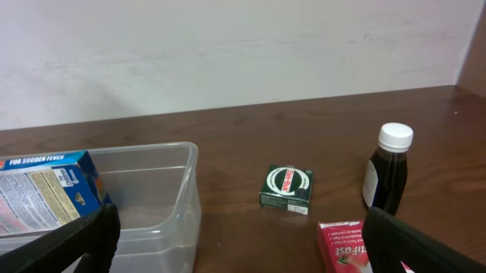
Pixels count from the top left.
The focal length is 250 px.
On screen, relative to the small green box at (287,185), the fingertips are lower.
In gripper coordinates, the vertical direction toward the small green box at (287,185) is down.
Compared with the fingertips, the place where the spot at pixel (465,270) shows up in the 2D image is lower.
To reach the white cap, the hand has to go right.
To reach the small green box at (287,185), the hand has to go right.
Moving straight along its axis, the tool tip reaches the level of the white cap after 153 mm.
